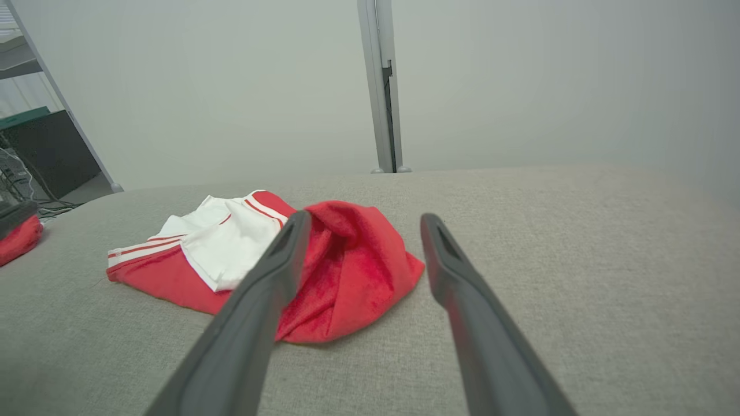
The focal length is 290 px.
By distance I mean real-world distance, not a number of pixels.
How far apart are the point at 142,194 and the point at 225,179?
339mm

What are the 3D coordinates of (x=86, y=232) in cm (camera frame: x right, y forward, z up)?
(-43.2, 41.5, -4.2)

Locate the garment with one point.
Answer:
(323,266)

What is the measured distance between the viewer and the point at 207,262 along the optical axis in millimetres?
273

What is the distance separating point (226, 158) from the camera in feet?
2.731

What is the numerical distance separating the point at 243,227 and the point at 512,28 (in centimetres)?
61.8

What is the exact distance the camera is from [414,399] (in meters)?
0.168

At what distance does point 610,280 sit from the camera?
22.0 cm

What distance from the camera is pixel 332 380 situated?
7.21 inches

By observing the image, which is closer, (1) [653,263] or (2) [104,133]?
(1) [653,263]

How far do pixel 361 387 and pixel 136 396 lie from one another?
6.41 inches

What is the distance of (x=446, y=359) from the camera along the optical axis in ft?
0.605

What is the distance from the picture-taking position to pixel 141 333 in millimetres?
234

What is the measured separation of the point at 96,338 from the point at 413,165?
2.180ft

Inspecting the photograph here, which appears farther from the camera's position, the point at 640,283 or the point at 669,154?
the point at 669,154

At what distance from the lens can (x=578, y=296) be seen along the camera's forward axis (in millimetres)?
211

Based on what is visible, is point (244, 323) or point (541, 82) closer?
point (244, 323)

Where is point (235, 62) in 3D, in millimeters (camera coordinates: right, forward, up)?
(-328, 686, 351)

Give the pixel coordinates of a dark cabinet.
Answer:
(46, 150)
